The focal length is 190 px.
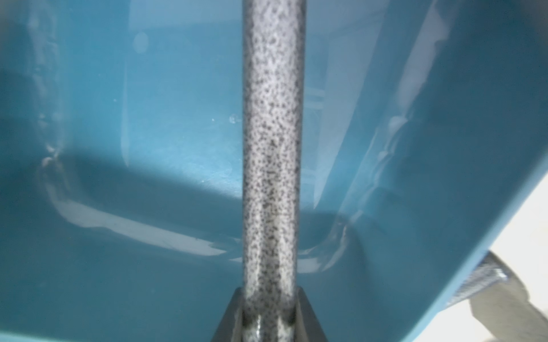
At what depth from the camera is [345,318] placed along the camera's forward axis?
12.4 cm

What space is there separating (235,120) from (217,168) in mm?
34

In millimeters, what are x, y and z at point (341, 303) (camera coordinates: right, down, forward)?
(49, 78, 131)

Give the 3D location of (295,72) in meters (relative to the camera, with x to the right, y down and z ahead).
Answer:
(0.009, -0.034, 0.065)

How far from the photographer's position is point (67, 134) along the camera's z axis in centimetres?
12.3

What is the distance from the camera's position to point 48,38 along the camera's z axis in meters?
0.105

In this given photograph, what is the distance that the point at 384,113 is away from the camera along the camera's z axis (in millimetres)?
134

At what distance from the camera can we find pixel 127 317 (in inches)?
3.98

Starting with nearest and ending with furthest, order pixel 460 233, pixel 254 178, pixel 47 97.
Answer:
1. pixel 254 178
2. pixel 460 233
3. pixel 47 97

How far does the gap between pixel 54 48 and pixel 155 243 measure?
0.123 metres

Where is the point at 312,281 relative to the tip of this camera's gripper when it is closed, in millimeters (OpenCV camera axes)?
(32, 21, 52)

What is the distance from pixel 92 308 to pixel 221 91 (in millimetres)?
132

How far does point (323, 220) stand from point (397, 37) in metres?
0.125

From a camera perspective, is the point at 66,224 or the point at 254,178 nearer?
the point at 254,178

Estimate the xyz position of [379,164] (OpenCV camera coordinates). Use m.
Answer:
(0.079, -0.011, 0.139)

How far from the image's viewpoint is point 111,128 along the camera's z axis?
123 millimetres

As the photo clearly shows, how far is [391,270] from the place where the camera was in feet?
0.376

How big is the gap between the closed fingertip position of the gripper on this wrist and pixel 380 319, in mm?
70

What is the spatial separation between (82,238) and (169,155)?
7.6 centimetres

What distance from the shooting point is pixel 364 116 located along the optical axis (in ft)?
0.440

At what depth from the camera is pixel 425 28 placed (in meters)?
0.118

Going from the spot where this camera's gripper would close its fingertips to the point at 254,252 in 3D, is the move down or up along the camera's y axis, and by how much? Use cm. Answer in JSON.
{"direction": "up", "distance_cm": 2.6}

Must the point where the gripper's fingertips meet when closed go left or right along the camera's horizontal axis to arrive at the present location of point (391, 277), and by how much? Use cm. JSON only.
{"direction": "right", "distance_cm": 7.1}

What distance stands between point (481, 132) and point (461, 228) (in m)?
0.043

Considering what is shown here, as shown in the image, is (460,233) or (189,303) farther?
(189,303)

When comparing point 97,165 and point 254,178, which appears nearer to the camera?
point 254,178

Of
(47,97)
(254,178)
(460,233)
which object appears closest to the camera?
(254,178)
